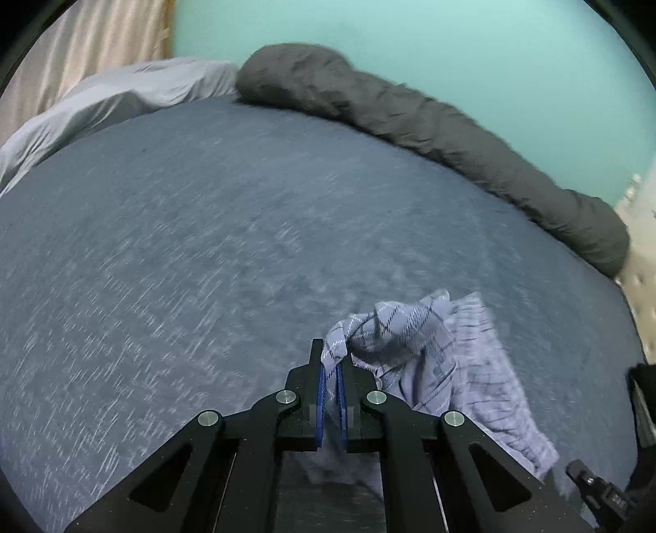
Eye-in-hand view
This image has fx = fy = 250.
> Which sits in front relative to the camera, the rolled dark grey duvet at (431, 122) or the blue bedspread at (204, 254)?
Looking at the rolled dark grey duvet at (431, 122) and the blue bedspread at (204, 254), what sits nearer the lens is the blue bedspread.
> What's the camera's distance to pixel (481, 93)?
In this image, the depth of pixel (481, 93) is roughly 0.689 m.
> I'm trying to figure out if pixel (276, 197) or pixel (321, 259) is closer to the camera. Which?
Depth-wise, of pixel (276, 197) and pixel (321, 259), the nearer is pixel (321, 259).
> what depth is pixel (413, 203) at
From the lens, pixel (413, 203) is about 0.421 m away.
